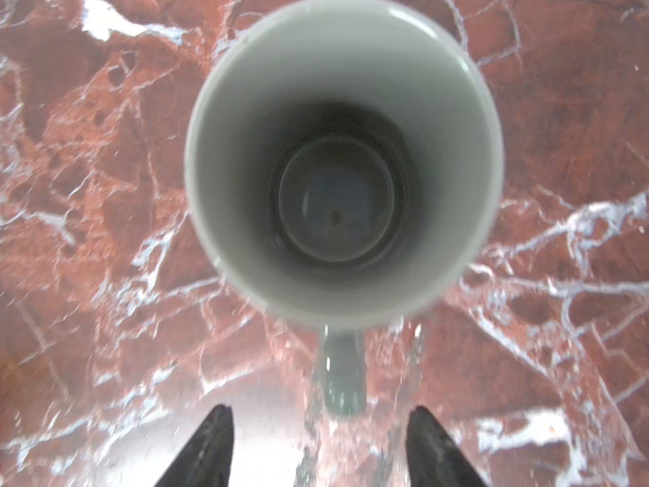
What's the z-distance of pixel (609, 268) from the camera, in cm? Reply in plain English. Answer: In this image, the depth of pixel (609, 268) is roughly 19.8 centimetres.
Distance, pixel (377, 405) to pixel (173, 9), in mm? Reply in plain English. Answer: The Euclidean distance from pixel (377, 405) to pixel (173, 9) measures 250 millimetres.
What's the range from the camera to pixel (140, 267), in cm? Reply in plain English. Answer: Seen from the camera, pixel (140, 267) lies at a depth of 20.5 centimetres.
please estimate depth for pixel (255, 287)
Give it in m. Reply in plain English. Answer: Seen from the camera, pixel (255, 287) lies at a depth of 0.090 metres.
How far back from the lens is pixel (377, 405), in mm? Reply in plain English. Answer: Measured from the camera, pixel (377, 405) is 205 millimetres away.
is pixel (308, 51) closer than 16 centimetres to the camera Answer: Yes.
